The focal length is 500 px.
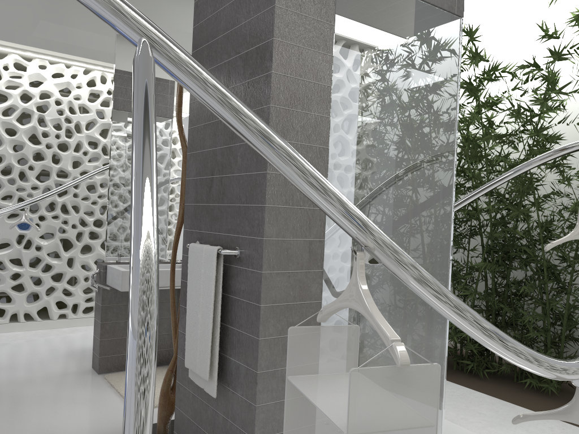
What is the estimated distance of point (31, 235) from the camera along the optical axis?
5.71 meters

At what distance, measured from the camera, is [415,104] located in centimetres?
249

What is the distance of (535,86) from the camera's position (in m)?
5.37

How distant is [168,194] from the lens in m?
4.29

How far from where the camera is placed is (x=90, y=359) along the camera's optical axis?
4.25 m

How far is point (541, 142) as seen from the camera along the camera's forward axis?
15.1 ft

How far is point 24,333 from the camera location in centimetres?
559

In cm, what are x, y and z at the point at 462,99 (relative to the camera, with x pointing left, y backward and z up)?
(-211, -612, 143)

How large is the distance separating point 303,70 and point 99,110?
4745mm

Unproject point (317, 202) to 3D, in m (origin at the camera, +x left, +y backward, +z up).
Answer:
(-0.06, -1.10, 0.03)

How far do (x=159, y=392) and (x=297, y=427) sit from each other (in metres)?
2.50

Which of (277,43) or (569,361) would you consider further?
(277,43)

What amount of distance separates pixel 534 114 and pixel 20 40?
5.17 m

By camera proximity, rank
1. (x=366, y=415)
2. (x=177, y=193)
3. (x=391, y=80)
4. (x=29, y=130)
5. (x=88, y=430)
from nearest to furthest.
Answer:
(x=366, y=415), (x=391, y=80), (x=88, y=430), (x=177, y=193), (x=29, y=130)

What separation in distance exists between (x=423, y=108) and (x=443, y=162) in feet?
1.00

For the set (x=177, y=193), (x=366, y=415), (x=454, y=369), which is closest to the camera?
(x=366, y=415)

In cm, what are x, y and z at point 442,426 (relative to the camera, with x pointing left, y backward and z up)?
(-82, -268, -112)

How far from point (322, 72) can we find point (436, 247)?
43.5 inches

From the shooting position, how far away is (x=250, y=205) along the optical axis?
2.09 metres

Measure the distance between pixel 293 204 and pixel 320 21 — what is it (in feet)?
2.60

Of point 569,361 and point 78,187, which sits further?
point 78,187

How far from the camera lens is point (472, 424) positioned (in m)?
3.63

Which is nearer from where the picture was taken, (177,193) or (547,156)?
(547,156)
